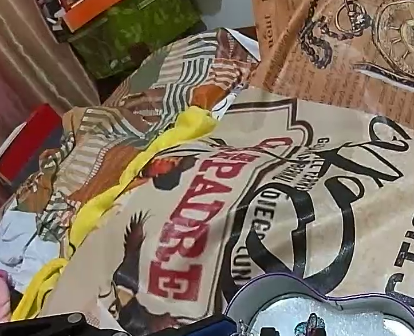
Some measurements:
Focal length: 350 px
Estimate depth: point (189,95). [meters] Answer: approximately 0.85 metres
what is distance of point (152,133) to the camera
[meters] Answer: approximately 0.85 metres
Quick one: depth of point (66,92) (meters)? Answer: approximately 1.67 metres
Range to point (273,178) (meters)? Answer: approximately 0.25 metres
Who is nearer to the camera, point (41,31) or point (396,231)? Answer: point (396,231)
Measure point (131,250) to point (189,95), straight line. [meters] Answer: approximately 0.64 metres
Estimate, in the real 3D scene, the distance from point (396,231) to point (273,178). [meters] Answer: approximately 0.10 metres
